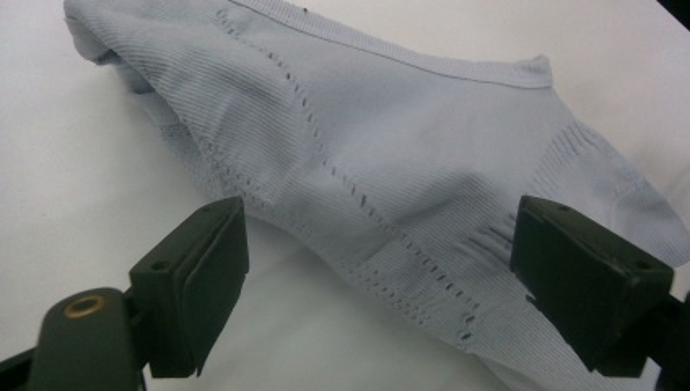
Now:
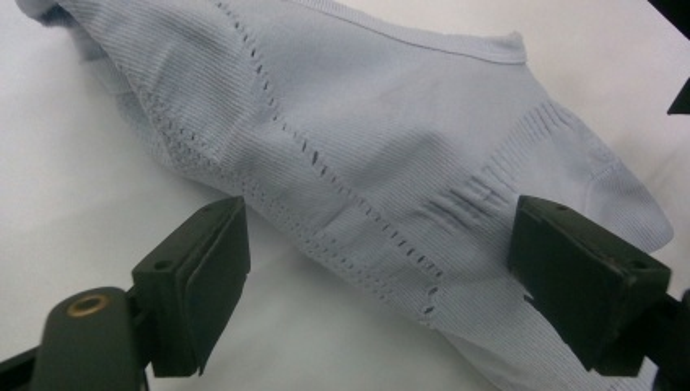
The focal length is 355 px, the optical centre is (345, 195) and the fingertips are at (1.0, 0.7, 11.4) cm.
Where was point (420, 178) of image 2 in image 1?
[459, 215]
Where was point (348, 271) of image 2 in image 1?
[388, 299]
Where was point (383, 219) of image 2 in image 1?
[423, 253]
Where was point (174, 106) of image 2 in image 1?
[232, 154]
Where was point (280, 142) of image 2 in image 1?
[331, 187]
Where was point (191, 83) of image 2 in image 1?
[246, 132]
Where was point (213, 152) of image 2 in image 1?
[268, 195]
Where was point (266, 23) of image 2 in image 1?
[313, 70]
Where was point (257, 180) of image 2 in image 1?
[308, 220]
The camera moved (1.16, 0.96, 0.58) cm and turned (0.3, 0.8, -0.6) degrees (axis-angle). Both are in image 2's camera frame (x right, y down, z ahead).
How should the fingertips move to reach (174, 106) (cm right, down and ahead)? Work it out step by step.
In image 1: (232, 154)
Lens distortion: small
Without the rotation = (232, 154) rotated by (-0.3, -0.8, 0.6) degrees = (227, 154)
Disparity in x = 227 - 174 = 53 px
Pixels from centre = 227 - 345 = -118 px
Depth = (focal length * move right - pixels from centre * move ahead) / disparity = (355 * 1.16 - (-118) * 0.58) / 53 = (411.8 - (-68.44)) / 53 = 480.24 / 53 = 9.1 cm
Right of the camera = (x - centre x) * depth / focal length = (174 - 345) * 9.1 / 355 = -4.4 cm
Down from the camera = (y - centre y) * depth / focal length = (106 - 195) * 9.1 / 355 = -2.3 cm
From the fingertips = (right, down, depth) - fingertips = (-4.4, -2.3, 9.1) - (1.0, 0.7, 11.4) = (-5.4, -3.0, -2.3) cm
Would the fingertips close on that exact spot? no
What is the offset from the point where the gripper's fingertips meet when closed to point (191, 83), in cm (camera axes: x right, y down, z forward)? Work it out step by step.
In image 1: (246, 132)
Lens distortion: small
Without the rotation = (246, 132) rotated by (-0.3, -0.8, 0.6) degrees = (241, 133)
Disparity in x = 241 - 191 = 50 px
Pixels from centre = 241 - 345 = -104 px
Depth = (focal length * move right - pixels from centre * move ahead) / disparity = (355 * 1.16 - (-104) * 0.58) / 50 = (411.8 - (-60.32)) / 50 = 472.12 / 50 = 9.4 cm
Right of the camera = (x - centre x) * depth / focal length = (191 - 345) * 9.4 / 355 = -4.1 cm
Down from the camera = (y - centre y) * depth / focal length = (83 - 195) * 9.4 / 355 = -3.0 cm
From the fingertips = (right, down, depth) - fingertips = (-4.1, -3.0, 9.4) - (1.0, 0.7, 11.4) = (-5.1, -3.7, -2.0) cm
Would the fingertips close on that exact spot? no
